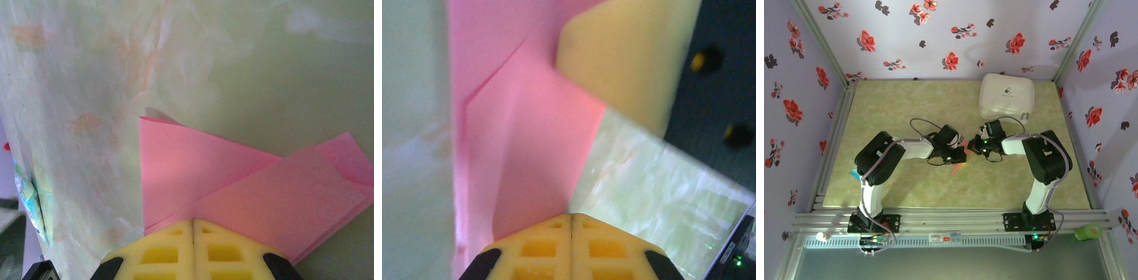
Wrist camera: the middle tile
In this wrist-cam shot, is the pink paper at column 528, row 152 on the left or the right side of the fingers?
left
